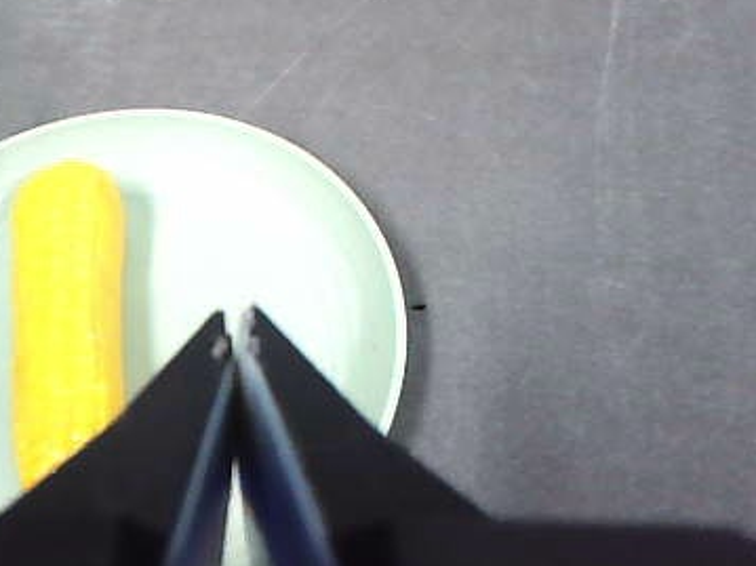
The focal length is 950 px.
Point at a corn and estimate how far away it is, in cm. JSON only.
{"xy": [68, 312], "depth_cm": 30.4}
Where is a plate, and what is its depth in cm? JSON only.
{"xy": [327, 249], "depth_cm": 34.7}
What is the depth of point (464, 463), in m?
0.300
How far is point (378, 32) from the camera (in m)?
0.439
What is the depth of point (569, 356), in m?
0.321
